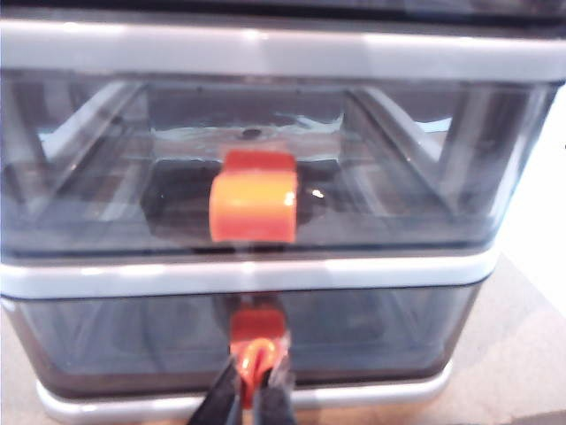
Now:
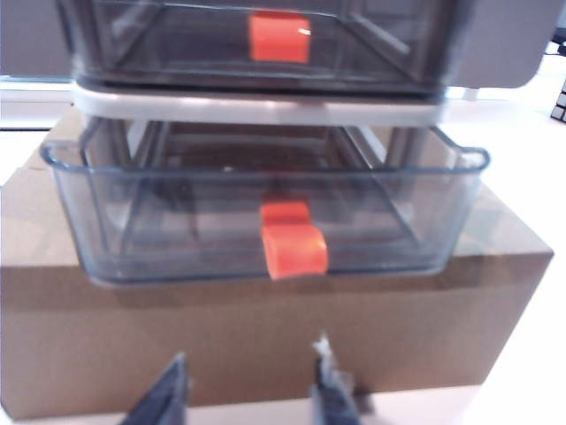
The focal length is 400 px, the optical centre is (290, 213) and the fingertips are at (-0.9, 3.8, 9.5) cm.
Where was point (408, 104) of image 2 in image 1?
[439, 256]
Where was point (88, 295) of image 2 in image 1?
out of view
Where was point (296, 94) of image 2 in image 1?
[285, 251]
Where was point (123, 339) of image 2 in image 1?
out of view
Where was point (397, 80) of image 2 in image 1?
[425, 223]
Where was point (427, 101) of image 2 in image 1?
[468, 251]
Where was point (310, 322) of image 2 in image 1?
out of view
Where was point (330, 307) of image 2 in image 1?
out of view
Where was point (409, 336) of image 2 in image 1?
out of view
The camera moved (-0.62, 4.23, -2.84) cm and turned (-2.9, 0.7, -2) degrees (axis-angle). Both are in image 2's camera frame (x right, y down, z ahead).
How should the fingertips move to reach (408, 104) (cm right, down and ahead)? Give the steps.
Same point in image 1: (439, 256)
Lens distortion: small
Corrected for the turn = (439, 256) rotated by (2.9, -0.7, 2) degrees = (432, 241)
Parallax in y = 241 - 104 = 137 px
Pixels from centre = 241 - 213 = 28 px
Depth = (focal length * move down - pixels from centre * move ahead) / parallax = (400 * 4.23 - 28 * (-2.84)) / 137 = (1692 - (-79.52)) / 137 = 1771.52 / 137 = 12.9 cm
Right of the camera = (x - centre x) * depth / focal length = (408 - 290) * 12.9 / 400 = 3.8 cm
Down from the camera = (y - centre y) * depth / focal length = (104 - 213) * 12.9 / 400 = -3.5 cm
Offset = (right, down, depth) - fingertips = (3.8, -3.5, 12.9) - (-0.9, 3.8, 9.5) = (4.7, -7.3, 3.4) cm
Between the fingers? no
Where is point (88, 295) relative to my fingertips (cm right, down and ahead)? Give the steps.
Same point in image 1: out of view, so can't triangulate
Depth by eye ~ 15.6 cm
Right of the camera = (x - centre x) * depth / focal length = (88 - 290) * 15.6 / 400 = -7.9 cm
Down from the camera = (y - centre y) * depth / focal length = (295 - 213) * 15.6 / 400 = 3.2 cm
Offset = (right, down, depth) - fingertips = (-7.9, 3.2, 15.6) - (-0.9, 3.8, 9.5) = (-7.0, -0.6, 6.1) cm
Between the fingers? no
